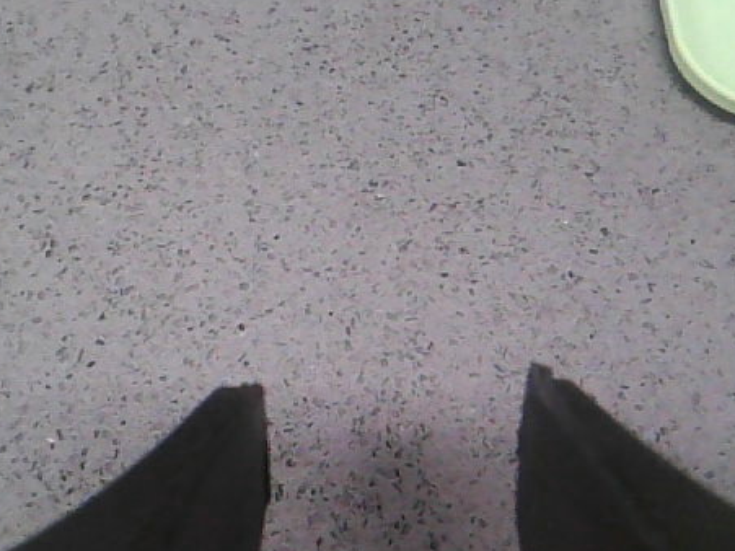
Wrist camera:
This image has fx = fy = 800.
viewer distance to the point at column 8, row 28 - 28.7cm
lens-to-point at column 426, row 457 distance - 22.8cm
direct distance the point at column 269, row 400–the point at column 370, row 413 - 2.9cm
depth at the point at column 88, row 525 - 8.1cm
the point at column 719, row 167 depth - 27.6cm
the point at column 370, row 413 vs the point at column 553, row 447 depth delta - 12.8cm
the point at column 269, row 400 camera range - 23.2cm
